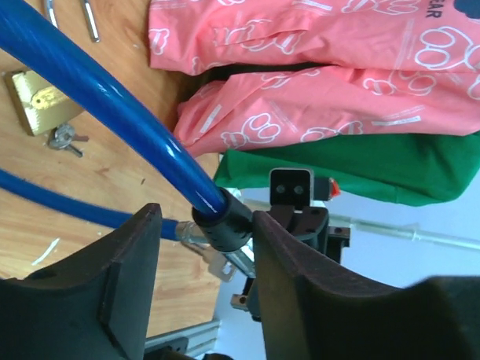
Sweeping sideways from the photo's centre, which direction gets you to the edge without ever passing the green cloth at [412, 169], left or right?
Left
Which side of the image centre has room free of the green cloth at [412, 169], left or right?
Left
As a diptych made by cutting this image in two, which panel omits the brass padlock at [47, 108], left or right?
Right
